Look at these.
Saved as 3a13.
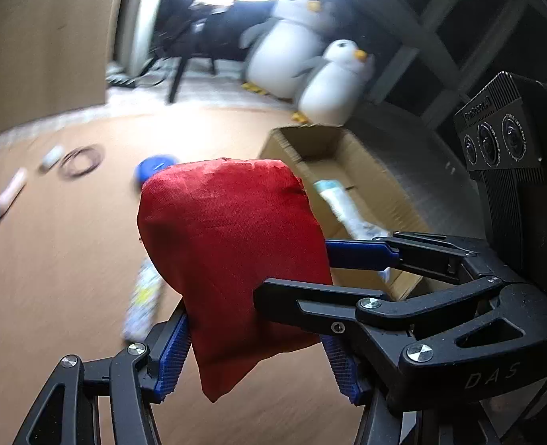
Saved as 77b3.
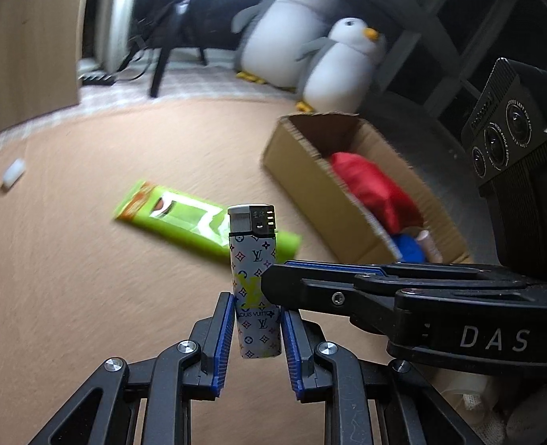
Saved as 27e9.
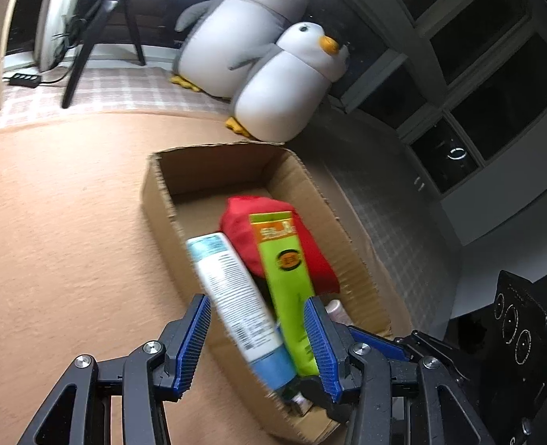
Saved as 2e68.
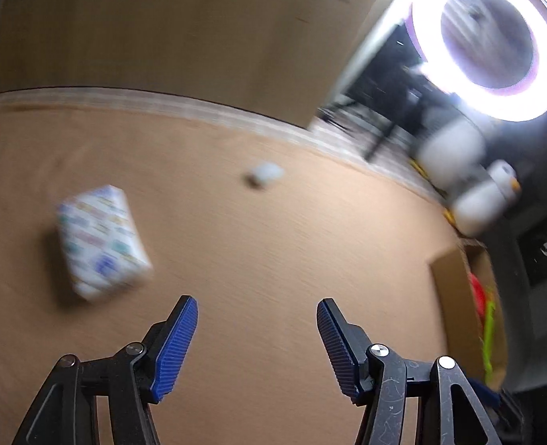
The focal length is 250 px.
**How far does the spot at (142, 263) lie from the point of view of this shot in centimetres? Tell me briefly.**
Its depth is about 14.5 cm.

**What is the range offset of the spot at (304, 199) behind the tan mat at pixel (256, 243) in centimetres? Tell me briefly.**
My estimate is 5.4 cm.

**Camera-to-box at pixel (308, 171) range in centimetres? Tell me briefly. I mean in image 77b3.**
About 22.3 cm.

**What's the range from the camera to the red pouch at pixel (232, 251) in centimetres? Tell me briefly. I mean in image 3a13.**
10.1 cm or so.

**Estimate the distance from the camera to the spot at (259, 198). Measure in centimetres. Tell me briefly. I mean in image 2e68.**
24.5 cm from the camera.

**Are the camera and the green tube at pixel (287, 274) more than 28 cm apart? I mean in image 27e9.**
Nope

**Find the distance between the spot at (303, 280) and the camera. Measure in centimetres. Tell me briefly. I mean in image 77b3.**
Looks like 9.8 cm.

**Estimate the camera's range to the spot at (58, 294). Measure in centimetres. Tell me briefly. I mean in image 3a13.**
15.1 cm.

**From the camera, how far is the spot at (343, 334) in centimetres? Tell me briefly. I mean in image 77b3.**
Roughly 19.3 cm.

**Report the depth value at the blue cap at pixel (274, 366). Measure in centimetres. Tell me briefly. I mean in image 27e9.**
It's 16.3 cm away.

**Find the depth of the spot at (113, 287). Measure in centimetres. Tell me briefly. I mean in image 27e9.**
I'd estimate 16.1 cm.

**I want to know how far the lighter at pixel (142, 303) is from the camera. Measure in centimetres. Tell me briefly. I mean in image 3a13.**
That's 17.9 cm.

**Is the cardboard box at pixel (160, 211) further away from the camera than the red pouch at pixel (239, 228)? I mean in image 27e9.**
Nope

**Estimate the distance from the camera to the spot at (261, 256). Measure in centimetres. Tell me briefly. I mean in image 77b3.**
11.6 cm, roughly.

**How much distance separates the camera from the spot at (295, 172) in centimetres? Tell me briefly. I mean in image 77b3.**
Its depth is about 23.7 cm.

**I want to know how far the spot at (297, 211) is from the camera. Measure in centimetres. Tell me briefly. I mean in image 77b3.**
Maybe 25.5 cm.

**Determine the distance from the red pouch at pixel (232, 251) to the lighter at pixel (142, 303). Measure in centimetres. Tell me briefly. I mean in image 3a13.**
My estimate is 13.4 cm.

